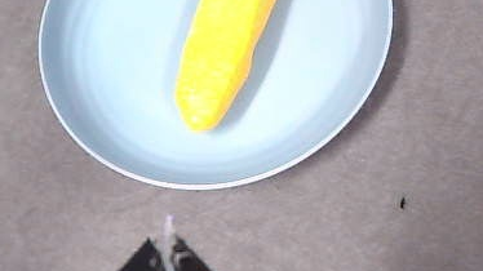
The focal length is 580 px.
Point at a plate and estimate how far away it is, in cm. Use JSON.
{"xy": [103, 25], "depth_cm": 36.7}
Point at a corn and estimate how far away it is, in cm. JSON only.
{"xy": [234, 17], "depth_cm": 31.1}
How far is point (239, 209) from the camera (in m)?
0.310
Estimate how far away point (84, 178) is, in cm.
33.6
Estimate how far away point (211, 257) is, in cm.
30.4
